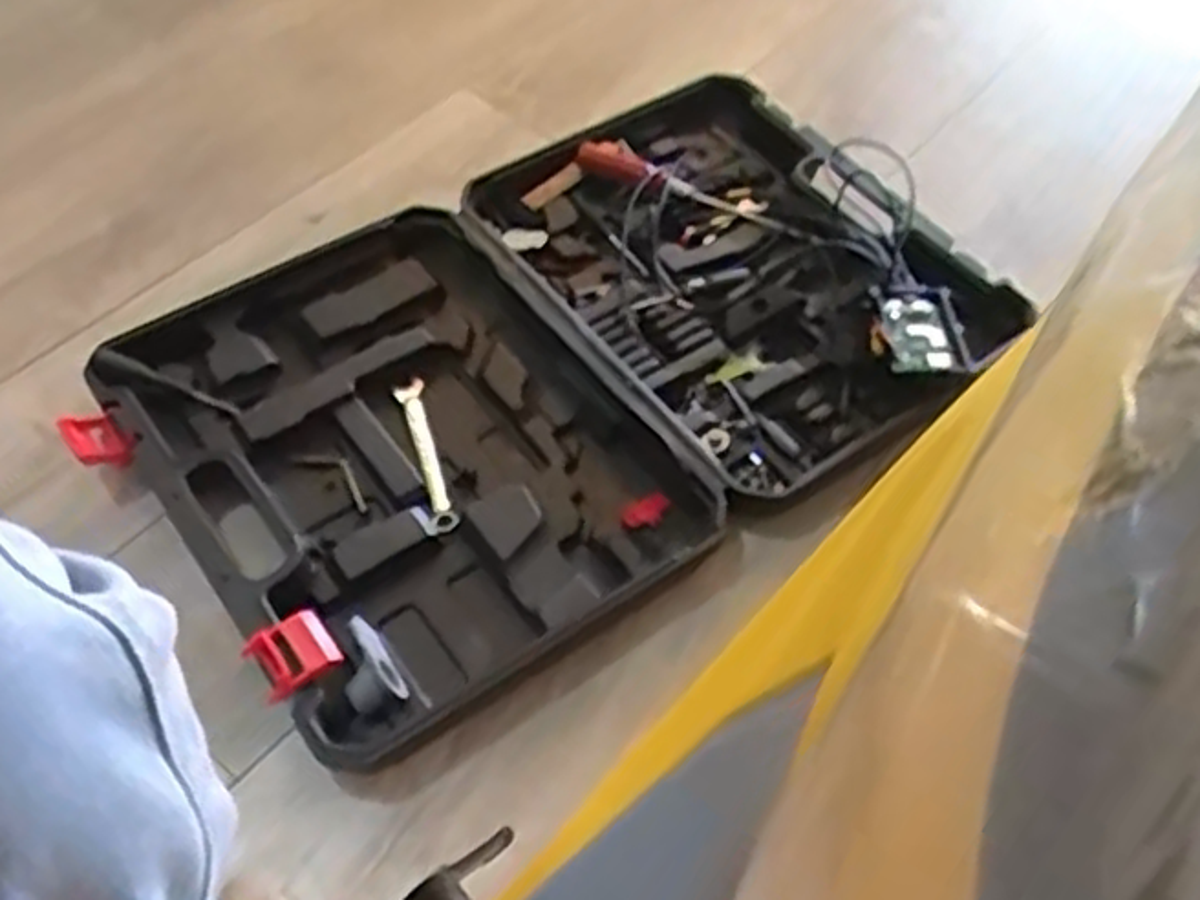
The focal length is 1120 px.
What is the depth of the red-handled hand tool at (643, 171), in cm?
98.9
